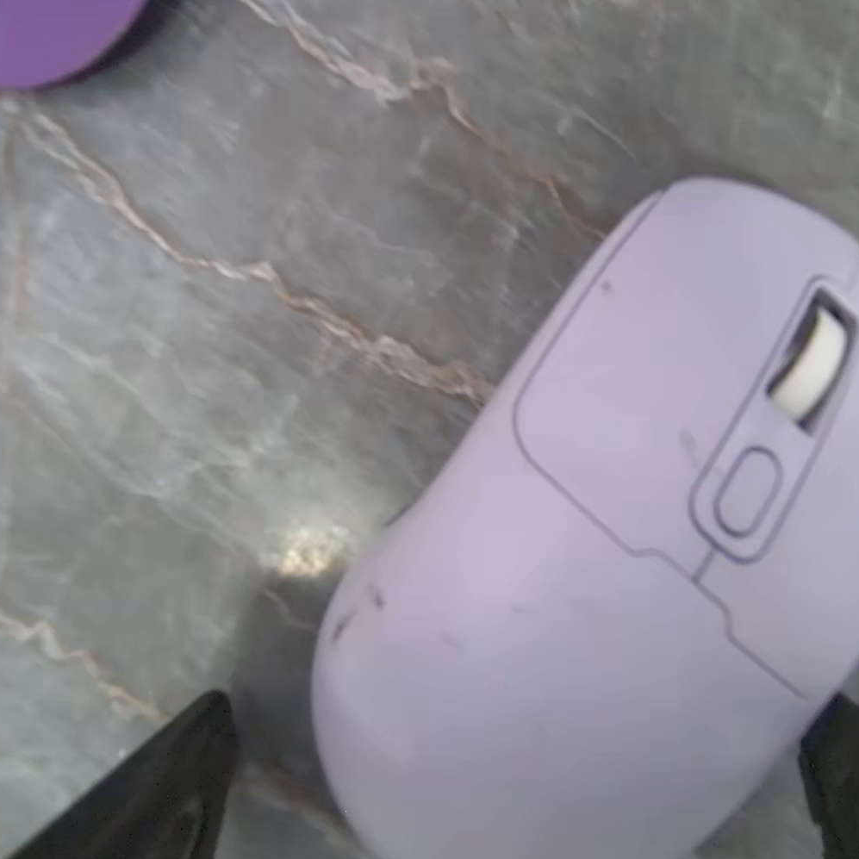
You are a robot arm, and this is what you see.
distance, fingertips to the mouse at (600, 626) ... 4.1 centimetres
